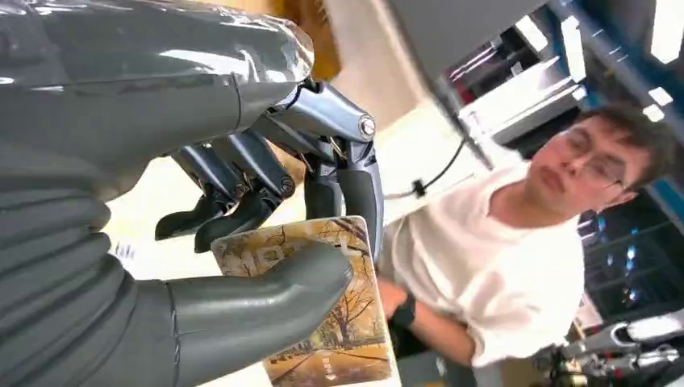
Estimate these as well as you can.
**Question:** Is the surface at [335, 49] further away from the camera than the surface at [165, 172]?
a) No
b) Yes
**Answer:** b

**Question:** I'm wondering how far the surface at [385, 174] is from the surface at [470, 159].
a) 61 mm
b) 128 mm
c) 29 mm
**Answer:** b

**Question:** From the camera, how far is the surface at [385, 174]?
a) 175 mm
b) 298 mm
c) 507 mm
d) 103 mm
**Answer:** c

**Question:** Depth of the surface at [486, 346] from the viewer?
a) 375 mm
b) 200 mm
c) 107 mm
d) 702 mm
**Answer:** d

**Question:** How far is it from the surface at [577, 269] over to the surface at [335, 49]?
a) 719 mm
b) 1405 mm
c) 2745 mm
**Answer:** a

